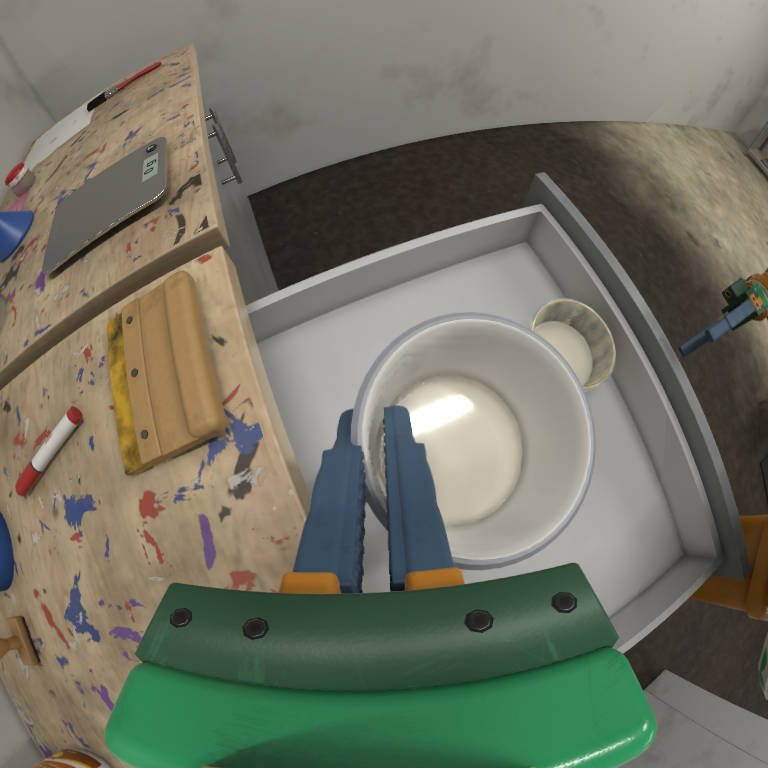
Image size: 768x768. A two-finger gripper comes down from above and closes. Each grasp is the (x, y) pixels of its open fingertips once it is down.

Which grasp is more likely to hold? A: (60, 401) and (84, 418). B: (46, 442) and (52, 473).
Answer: B

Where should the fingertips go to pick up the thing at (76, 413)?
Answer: [[41, 434], [56, 481]]

